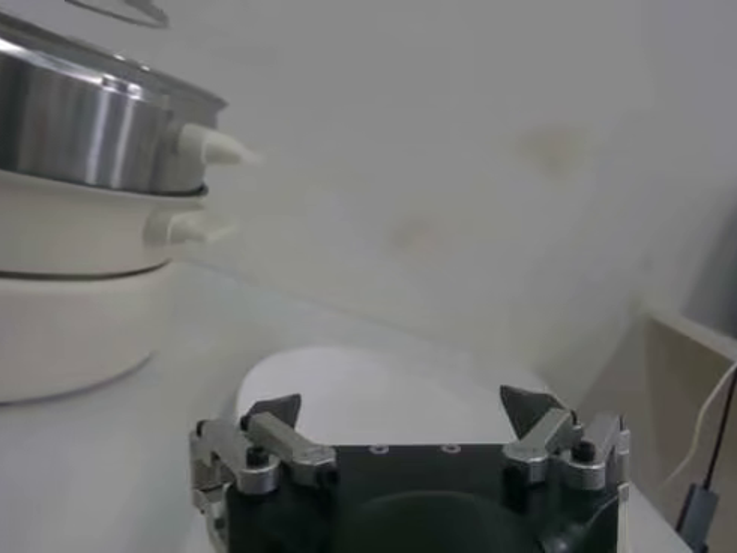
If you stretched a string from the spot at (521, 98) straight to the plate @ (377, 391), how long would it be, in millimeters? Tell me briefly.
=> The distance is about 457mm.
